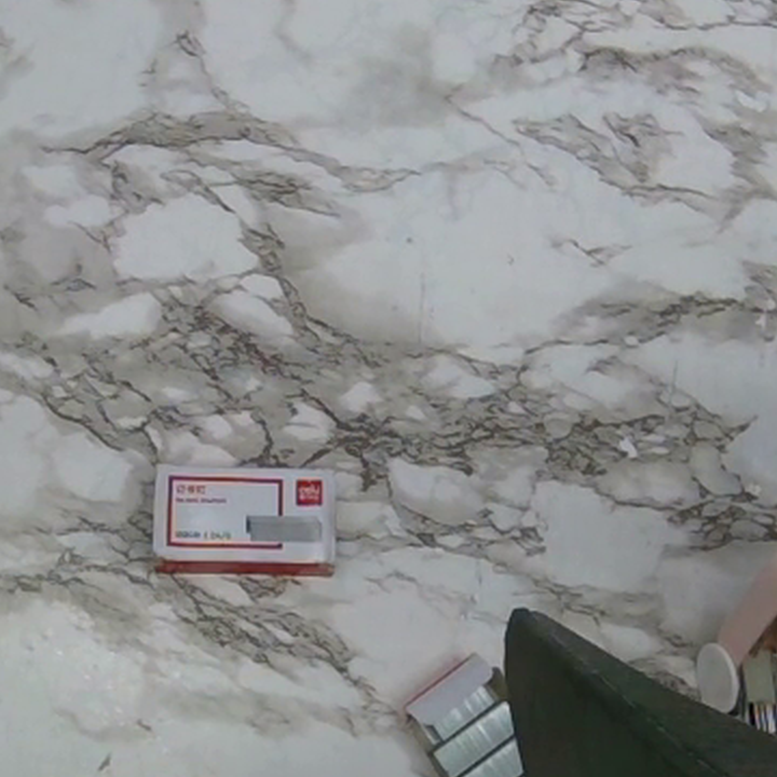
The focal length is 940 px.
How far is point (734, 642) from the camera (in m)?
0.34
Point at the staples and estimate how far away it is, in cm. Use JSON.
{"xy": [482, 750], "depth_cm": 34.7}
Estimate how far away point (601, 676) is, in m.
0.11
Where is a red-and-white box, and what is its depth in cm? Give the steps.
Position in the image: (242, 519)
Endpoints: (153, 518), (332, 522)
Span in pixels = sqrt((332 - 153)^2 + (522 - 518)^2) = 179 px
Real span ≈ 6.6 cm
Distance from the camera = focal length * real span / span in pixels = 940 * 6.6 / 179 = 34.7 cm
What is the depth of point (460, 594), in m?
0.36
